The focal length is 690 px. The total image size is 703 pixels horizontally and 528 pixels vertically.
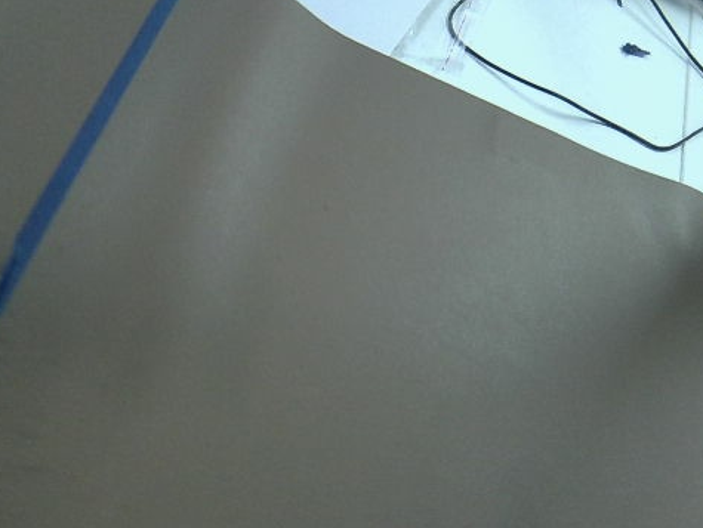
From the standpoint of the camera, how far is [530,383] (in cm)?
34.9

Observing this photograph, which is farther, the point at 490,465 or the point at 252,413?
the point at 490,465

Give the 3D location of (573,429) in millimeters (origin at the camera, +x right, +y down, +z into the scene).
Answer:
(112, 84, 345)

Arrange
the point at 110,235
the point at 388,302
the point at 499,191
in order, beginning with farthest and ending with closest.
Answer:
the point at 499,191 → the point at 388,302 → the point at 110,235

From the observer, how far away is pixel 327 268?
1.126 feet

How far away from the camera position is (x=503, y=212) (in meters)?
0.392

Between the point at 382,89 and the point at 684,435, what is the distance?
0.830ft

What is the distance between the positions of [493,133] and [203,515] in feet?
0.886

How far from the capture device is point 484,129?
41.5 centimetres

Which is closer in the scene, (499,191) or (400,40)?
(499,191)

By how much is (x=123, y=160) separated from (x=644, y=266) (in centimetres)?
29.5

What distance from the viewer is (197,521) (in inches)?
10.84

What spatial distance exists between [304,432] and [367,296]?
0.252ft

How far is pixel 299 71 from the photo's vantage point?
39.2cm

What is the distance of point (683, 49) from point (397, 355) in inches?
20.97

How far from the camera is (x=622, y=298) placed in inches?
15.35

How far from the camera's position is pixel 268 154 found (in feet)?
1.188

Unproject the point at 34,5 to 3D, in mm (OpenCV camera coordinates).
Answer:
(-163, -133, 359)

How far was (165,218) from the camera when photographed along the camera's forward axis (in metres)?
0.330

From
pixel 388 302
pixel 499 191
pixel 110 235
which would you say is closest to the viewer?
pixel 110 235

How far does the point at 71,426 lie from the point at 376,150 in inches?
8.32

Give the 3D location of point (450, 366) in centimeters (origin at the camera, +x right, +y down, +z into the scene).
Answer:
(4.9, 5.1, 34.0)

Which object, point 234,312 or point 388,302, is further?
point 388,302
